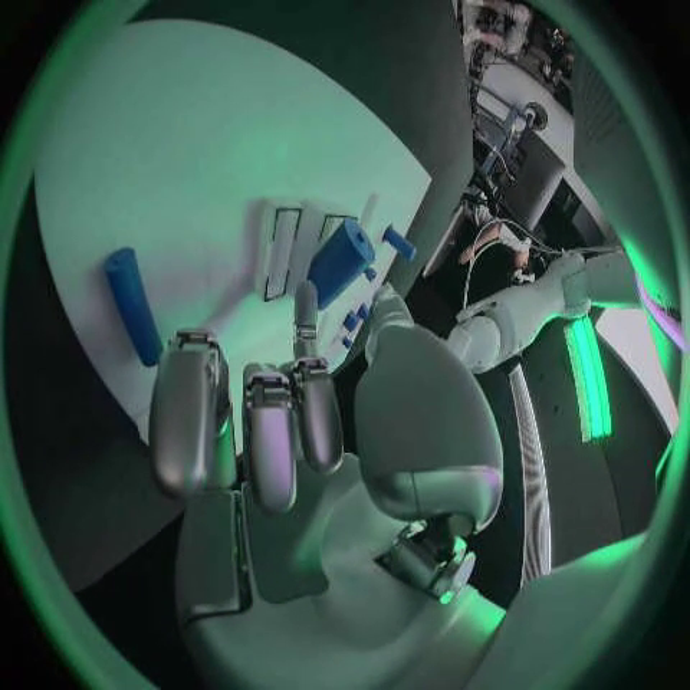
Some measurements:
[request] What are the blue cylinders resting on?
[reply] The blue cylinders are resting on the white table.
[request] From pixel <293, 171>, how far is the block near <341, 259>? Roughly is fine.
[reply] roughly 53 mm
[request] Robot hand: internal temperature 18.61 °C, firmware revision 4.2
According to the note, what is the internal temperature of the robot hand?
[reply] The robot hand's internal temperature is 18.61 °C.
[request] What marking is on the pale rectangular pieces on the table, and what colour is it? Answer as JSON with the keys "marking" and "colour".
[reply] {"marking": "rectangular outline", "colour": "black"}
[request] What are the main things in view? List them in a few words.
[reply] Robot hand, white table, blue cylinders, robot arm, cables
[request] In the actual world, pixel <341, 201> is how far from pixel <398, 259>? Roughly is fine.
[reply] roughly 252 mm
